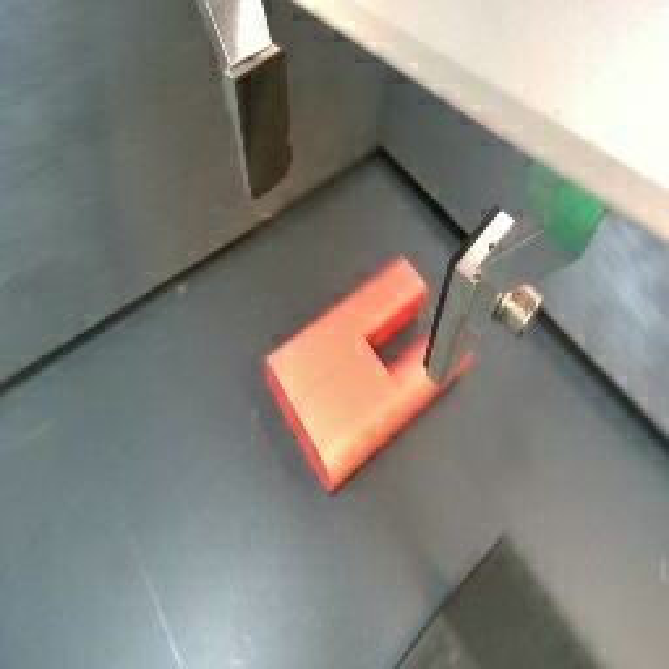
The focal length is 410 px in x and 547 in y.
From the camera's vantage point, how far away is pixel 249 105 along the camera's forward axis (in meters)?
0.147

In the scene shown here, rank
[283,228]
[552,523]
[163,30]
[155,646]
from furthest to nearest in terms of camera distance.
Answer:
[283,228], [163,30], [552,523], [155,646]

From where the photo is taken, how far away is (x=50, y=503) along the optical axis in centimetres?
20.4

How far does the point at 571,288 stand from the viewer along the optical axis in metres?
0.251

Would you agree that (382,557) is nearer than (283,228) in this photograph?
Yes

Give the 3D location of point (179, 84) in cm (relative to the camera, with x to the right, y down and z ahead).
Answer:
(-9.1, -11.5, 24.8)

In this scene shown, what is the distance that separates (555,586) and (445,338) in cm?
13.7

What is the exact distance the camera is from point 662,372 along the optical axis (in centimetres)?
22.6

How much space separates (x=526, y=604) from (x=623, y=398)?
5.46 inches

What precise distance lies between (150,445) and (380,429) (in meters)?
0.123

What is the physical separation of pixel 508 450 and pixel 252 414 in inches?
5.70

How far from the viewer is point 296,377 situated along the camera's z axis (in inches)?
8.43

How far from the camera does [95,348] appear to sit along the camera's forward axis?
0.244 metres

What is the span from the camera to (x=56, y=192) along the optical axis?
0.738 ft

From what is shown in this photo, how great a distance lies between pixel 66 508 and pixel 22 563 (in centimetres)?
2.4

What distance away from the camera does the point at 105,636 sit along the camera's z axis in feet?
0.591

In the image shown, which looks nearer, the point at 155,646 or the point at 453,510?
the point at 155,646

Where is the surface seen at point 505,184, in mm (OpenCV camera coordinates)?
(121, -76, 273)

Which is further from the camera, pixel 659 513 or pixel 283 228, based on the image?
pixel 283 228

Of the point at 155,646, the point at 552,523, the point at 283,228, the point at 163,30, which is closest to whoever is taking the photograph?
the point at 155,646

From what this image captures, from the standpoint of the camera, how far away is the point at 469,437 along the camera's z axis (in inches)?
9.06

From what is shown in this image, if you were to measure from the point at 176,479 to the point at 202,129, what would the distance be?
6.36 inches

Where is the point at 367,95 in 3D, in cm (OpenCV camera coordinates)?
(3.1, -13.8, 31.3)
